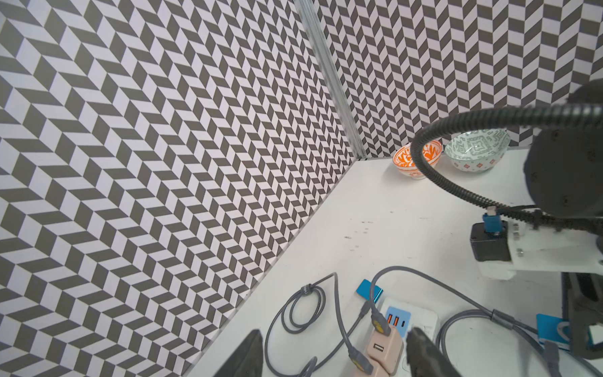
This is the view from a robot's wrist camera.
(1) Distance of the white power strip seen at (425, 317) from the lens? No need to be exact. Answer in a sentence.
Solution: I'd estimate 282 millimeters.
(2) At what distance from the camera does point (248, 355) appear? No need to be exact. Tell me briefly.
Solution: Around 72 millimeters.
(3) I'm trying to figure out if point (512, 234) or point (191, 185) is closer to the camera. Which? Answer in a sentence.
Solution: Point (512, 234) sits closer.
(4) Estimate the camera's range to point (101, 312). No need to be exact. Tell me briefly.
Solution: 387 millimeters.
